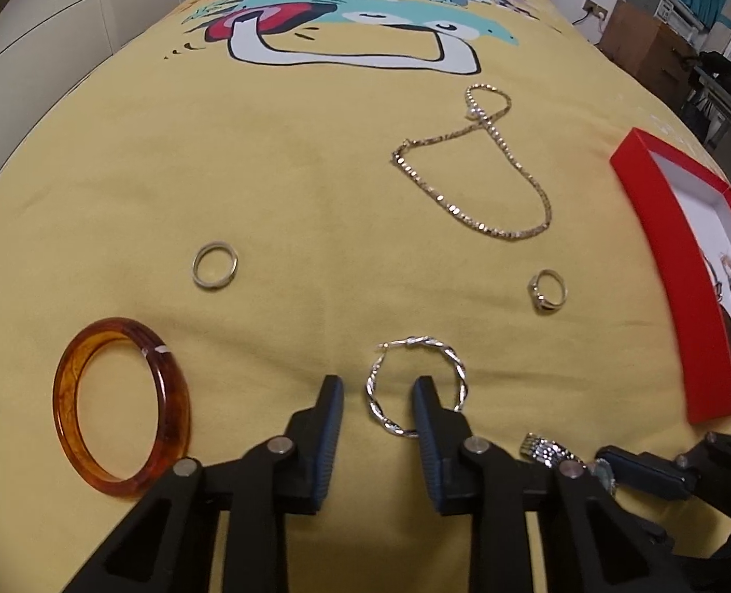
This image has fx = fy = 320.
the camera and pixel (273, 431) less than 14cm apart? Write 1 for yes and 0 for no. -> 1
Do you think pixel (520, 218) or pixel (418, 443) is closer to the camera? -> pixel (418, 443)
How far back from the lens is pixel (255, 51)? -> 22.5cm
